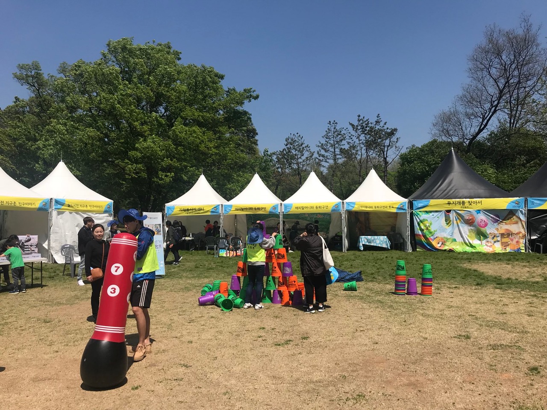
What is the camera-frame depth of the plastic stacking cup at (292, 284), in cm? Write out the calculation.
Edges: (292, 275), (293, 291)
Real span parallel to the image plane: about 31.7 cm
Span in pixels = sqrt((293 - 292)^2 + (291 - 275)^2) = 16 px
Focal length: about 390 px
Distance = focal length * real span / span in pixels = 390 * 31.7 / 16 = 772.7 cm
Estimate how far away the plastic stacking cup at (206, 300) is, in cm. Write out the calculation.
Edges: (198, 299), (214, 299)
Real span parallel to the image plane: about 31.3 cm
Span in pixels = 214 - 198 = 16 px
Distance = focal length * real span / span in pixels = 390 * 31.3 / 16 = 762.9 cm
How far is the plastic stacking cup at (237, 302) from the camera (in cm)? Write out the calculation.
Edges: (229, 296), (242, 307)
Real span parallel to the image plane: about 33.4 cm
Span in pixels = sqrt((242 - 229)^2 + (307 - 296)^2) = 17 px
Distance = focal length * real span / span in pixels = 390 * 33.4 / 17 = 766.2 cm
